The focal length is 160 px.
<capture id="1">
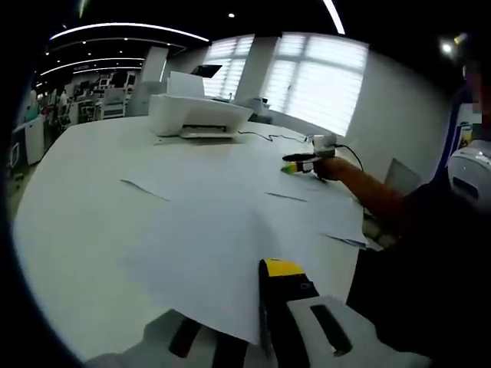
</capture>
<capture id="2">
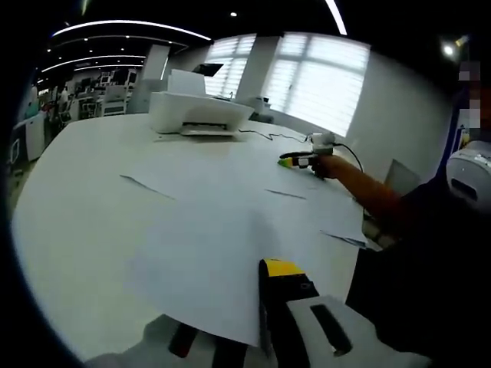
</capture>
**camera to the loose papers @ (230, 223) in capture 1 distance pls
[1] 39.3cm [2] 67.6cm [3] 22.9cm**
[3]

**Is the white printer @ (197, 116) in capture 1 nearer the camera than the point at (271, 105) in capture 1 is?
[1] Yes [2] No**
[1]

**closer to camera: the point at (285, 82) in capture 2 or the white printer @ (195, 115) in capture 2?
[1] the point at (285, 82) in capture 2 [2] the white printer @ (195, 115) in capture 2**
[2]

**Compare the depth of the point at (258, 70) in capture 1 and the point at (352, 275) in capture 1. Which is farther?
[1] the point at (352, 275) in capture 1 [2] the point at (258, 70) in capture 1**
[2]

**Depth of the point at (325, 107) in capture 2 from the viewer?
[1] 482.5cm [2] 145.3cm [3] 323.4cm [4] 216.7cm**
[4]

